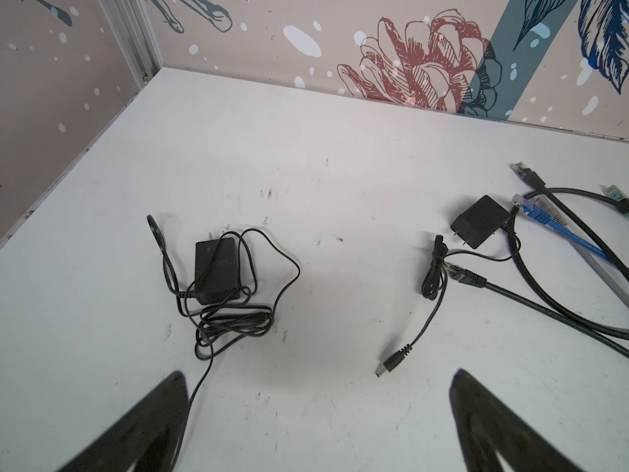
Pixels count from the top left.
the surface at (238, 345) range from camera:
8.9 in
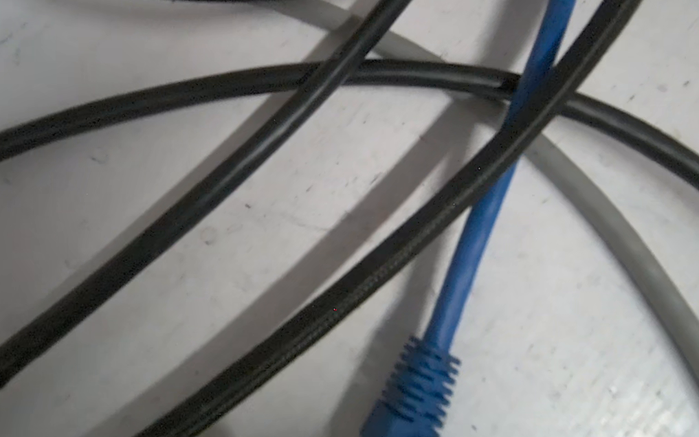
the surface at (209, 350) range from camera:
4.1 in
